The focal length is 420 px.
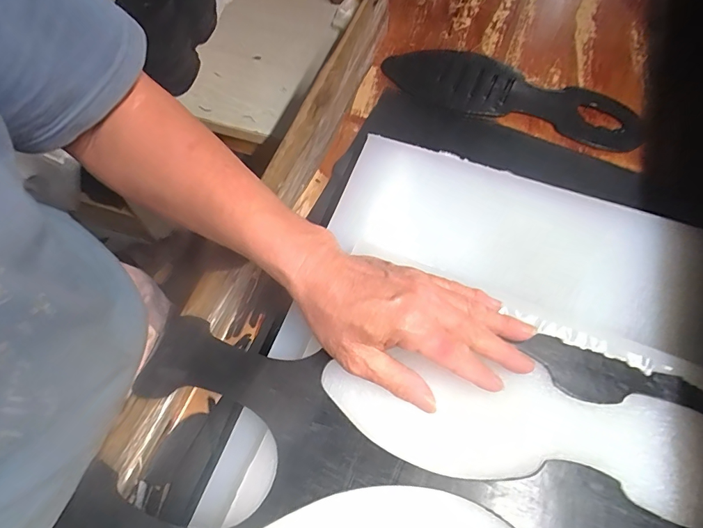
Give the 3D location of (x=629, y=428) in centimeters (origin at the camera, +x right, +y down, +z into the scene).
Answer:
(19.5, 11.5, 29.5)

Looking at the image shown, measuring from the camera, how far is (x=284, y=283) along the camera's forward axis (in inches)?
11.67

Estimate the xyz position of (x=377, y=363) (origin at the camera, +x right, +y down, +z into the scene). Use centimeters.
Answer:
(1.8, 6.7, 28.5)

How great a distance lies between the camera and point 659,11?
519mm

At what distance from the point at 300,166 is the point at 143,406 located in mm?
250

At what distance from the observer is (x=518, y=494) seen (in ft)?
0.888

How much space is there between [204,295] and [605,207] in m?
0.370

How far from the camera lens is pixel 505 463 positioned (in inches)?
10.99

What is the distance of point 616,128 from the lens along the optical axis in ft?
1.547

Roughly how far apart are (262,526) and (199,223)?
0.211 metres

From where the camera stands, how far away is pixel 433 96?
0.476 meters

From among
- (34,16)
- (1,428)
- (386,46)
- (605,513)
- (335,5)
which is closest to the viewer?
(1,428)

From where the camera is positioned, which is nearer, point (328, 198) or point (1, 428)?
point (1, 428)

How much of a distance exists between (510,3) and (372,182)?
0.344 metres

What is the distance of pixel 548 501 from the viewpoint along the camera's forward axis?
0.885 ft

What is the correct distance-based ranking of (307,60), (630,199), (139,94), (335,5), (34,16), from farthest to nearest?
(335,5) → (307,60) → (630,199) → (139,94) → (34,16)

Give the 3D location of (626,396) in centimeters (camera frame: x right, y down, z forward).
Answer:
(19.9, 9.6, 30.5)

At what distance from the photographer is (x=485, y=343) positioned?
292mm

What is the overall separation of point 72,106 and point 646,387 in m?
0.442

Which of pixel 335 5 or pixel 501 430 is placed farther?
pixel 335 5

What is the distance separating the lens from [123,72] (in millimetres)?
287

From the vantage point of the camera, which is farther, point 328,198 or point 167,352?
point 328,198

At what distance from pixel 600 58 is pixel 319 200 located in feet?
1.342
